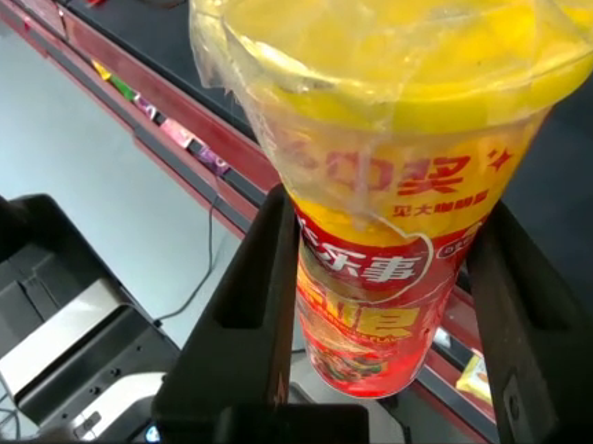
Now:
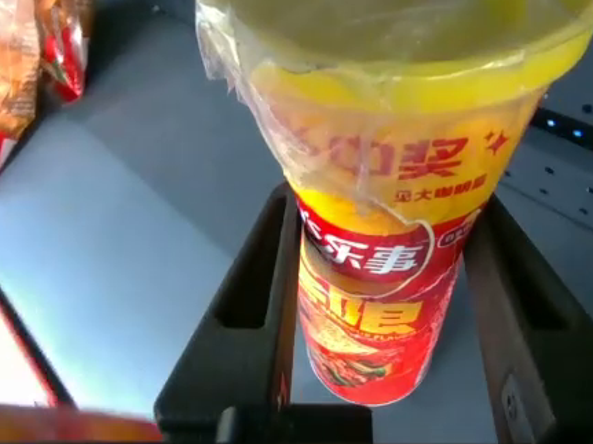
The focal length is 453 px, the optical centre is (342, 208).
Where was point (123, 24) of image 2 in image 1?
out of view
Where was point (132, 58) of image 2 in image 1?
out of view
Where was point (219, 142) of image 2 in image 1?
out of view
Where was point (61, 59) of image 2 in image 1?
out of view
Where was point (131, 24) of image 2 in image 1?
out of view
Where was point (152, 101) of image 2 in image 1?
out of view
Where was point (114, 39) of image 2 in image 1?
out of view
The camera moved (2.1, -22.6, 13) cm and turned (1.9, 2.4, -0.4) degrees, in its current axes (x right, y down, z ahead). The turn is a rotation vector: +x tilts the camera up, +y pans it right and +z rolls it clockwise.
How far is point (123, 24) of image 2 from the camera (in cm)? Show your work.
Match in image 1: out of view, so can't triangulate
Depth by eye ≈ 50.9 cm
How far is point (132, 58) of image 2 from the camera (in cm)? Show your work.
Match in image 1: out of view, so can't triangulate
Depth by eye ≈ 47.5 cm
